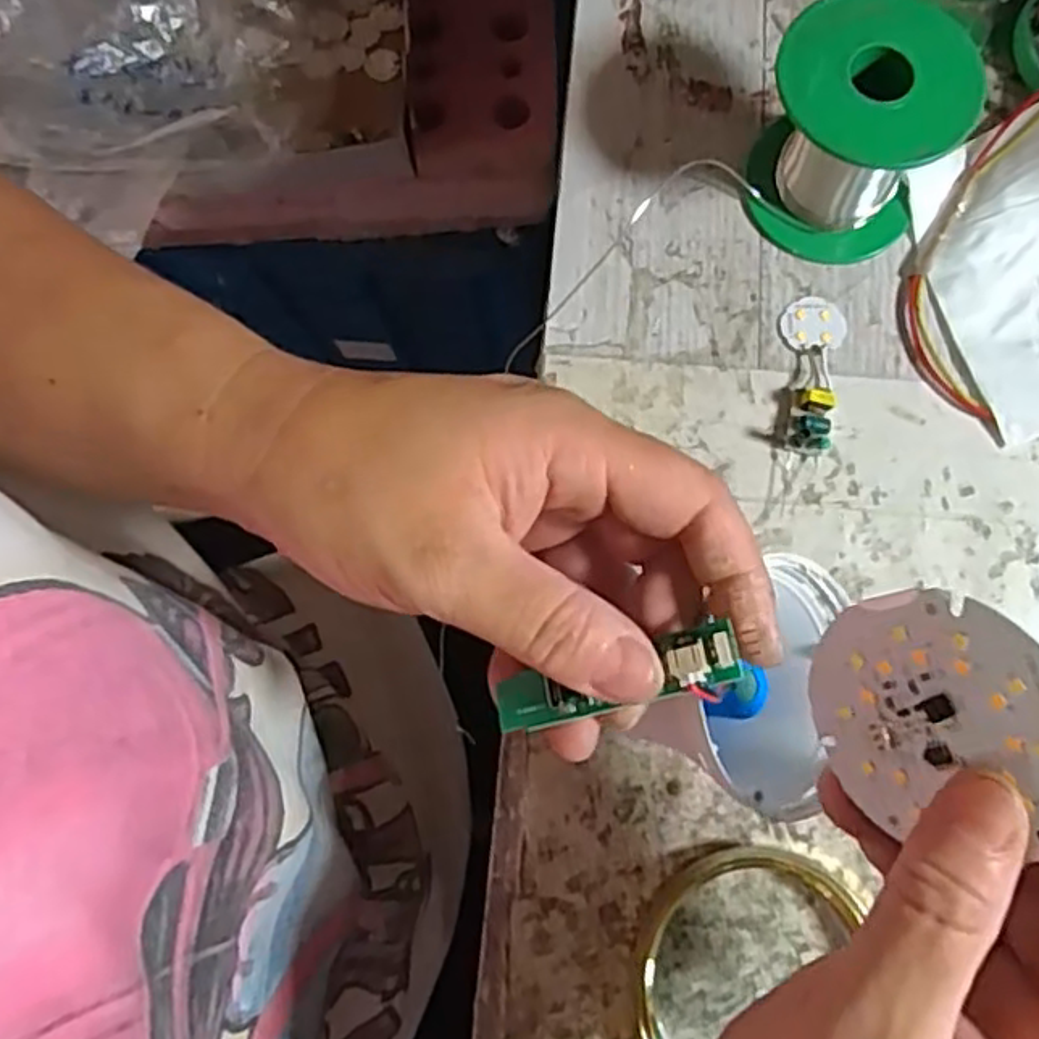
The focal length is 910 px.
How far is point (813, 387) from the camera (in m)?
0.328
